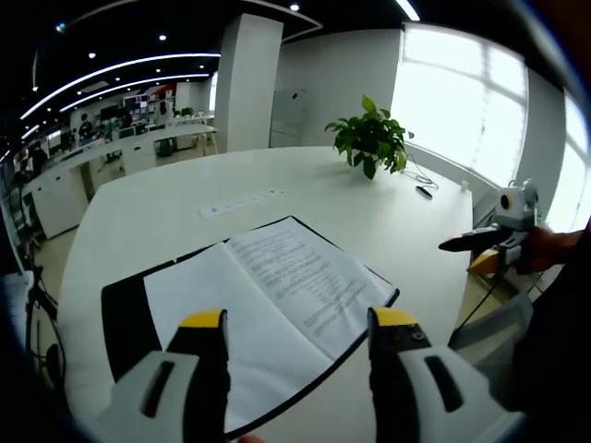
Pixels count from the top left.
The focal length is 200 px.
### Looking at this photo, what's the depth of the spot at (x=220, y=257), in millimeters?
342 mm.

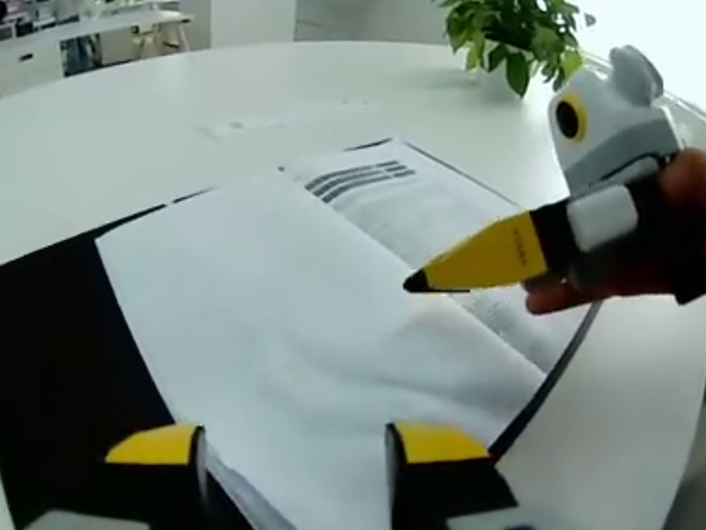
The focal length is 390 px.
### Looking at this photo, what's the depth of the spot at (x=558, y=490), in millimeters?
174 mm.

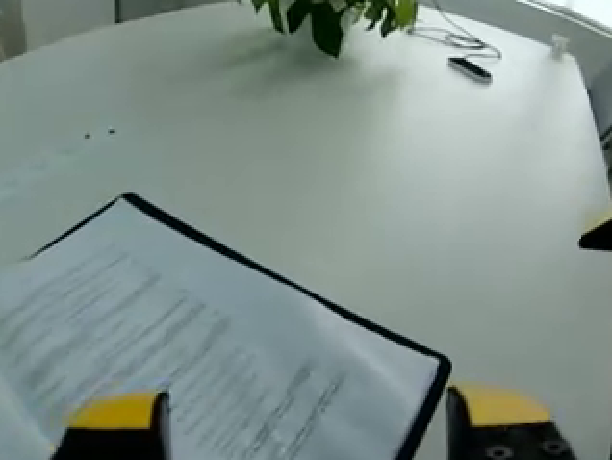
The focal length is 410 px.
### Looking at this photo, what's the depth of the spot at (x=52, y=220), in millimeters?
327 mm.

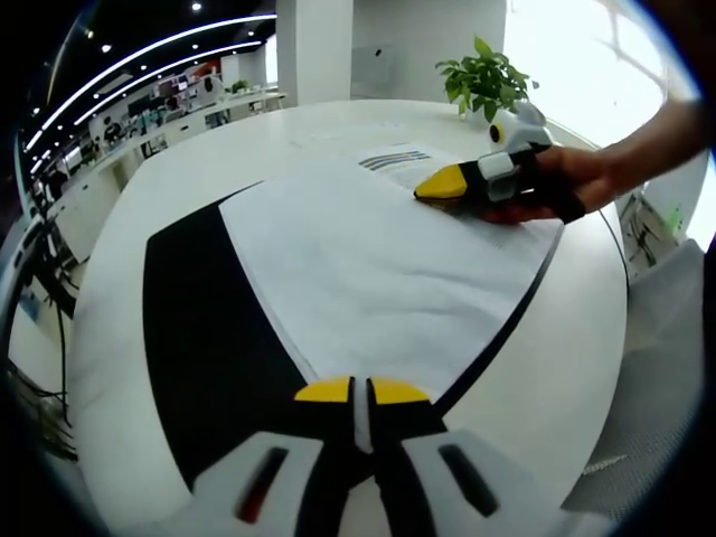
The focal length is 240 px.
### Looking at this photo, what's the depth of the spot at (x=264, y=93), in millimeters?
2014 mm.

